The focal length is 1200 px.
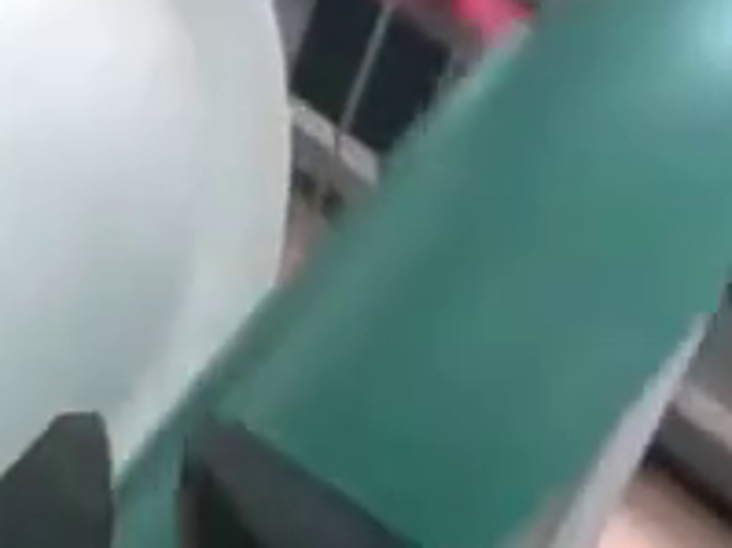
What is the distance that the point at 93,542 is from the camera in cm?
7.7

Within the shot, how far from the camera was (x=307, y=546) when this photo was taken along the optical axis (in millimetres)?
78

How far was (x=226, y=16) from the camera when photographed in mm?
330

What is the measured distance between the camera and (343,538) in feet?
0.263

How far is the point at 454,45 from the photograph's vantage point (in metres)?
1.355

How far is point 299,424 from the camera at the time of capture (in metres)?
0.136
